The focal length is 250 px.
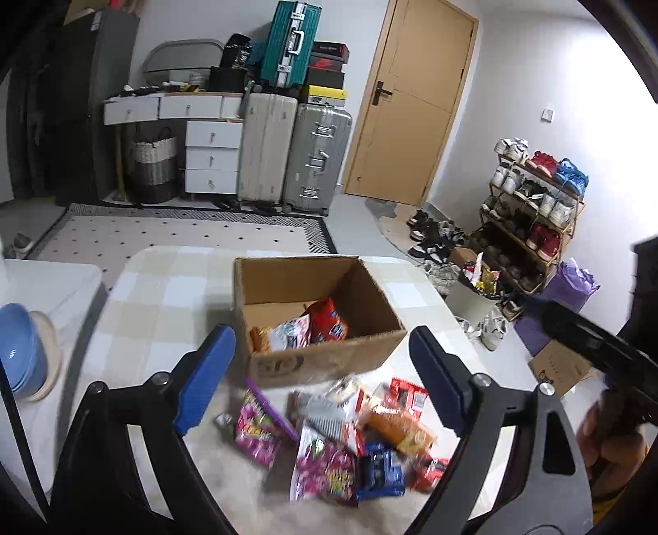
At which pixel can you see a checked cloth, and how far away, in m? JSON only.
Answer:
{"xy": [165, 296], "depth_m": 0.454}

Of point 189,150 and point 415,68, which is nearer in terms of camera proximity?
point 189,150

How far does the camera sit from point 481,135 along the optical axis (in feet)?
6.95

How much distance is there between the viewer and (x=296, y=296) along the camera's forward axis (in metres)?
0.50

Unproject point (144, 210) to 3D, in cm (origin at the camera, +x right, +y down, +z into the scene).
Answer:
(-149.8, -39.5, 167.0)

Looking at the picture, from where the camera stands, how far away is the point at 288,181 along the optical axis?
6.549 feet

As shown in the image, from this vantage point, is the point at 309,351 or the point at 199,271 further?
the point at 199,271

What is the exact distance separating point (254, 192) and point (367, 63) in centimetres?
173.9

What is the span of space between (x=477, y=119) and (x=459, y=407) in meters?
3.10

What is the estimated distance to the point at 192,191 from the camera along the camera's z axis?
1850 millimetres

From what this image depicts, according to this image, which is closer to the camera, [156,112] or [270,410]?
[270,410]

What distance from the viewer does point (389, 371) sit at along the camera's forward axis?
44.2 cm

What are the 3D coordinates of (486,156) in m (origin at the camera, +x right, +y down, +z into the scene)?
(1.679, -1.061, 2.089)

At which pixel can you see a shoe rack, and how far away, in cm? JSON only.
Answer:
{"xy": [536, 217], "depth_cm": 138.5}

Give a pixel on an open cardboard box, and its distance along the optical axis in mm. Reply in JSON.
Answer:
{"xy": [329, 362], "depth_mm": 342}

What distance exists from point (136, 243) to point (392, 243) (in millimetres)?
1970

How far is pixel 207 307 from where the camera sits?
468mm

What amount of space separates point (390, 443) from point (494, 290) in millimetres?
1215

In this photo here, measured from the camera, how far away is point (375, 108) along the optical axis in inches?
89.42

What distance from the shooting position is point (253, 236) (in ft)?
5.74
